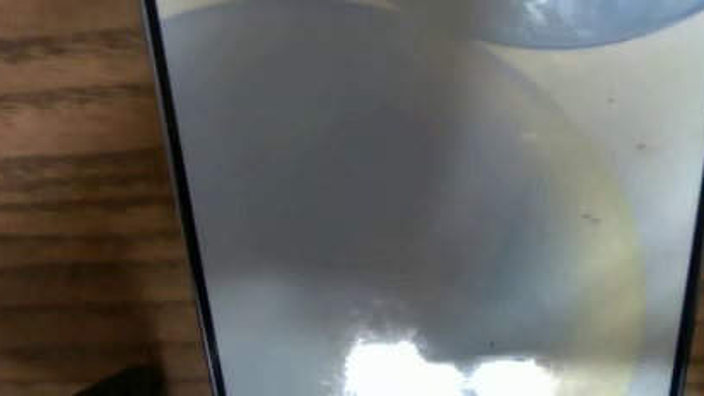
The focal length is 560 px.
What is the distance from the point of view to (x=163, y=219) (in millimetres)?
91

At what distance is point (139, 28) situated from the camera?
82 millimetres

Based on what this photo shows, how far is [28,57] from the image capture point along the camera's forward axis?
8.5cm

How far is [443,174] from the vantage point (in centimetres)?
7.7

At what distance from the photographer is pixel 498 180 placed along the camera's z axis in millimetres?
77

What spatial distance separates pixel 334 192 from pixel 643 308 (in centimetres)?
5.2

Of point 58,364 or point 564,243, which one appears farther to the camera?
point 58,364

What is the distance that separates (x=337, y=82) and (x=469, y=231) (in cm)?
2.8

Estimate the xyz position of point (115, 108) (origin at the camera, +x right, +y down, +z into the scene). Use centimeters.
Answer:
(-3.4, -1.3, 8.6)

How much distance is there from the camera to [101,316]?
3.86 inches

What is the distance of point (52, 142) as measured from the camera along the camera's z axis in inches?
3.49

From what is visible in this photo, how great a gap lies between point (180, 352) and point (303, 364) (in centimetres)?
2.3

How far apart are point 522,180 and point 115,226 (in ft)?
0.206

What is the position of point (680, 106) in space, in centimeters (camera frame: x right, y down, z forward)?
(4.7, -1.3, 7.4)

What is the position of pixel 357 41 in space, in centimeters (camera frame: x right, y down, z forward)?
(0.1, -2.0, 7.2)

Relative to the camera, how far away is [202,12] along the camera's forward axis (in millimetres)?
74

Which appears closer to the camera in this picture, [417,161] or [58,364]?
[417,161]

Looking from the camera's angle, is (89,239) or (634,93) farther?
(89,239)

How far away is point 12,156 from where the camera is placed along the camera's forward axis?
0.090 m
